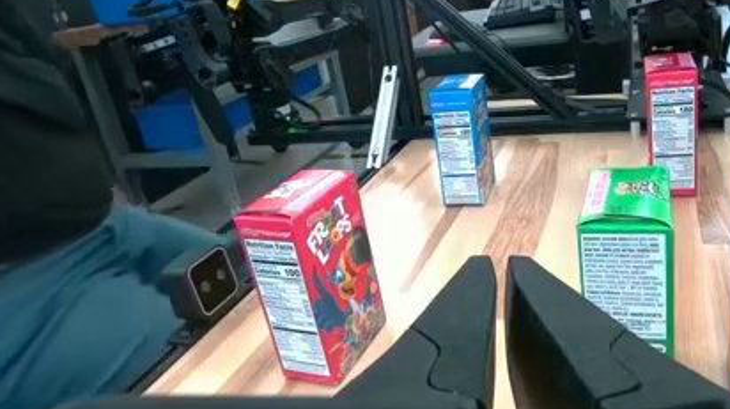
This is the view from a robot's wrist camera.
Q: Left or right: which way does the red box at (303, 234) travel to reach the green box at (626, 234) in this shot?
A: right
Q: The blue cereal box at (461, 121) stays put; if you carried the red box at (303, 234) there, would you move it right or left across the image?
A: right
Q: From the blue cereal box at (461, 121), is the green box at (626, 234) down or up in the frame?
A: down
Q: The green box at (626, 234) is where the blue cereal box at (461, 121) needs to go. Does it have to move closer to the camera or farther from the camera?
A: closer
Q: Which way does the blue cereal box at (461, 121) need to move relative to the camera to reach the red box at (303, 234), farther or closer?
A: closer
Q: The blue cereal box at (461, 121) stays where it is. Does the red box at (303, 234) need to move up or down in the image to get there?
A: up
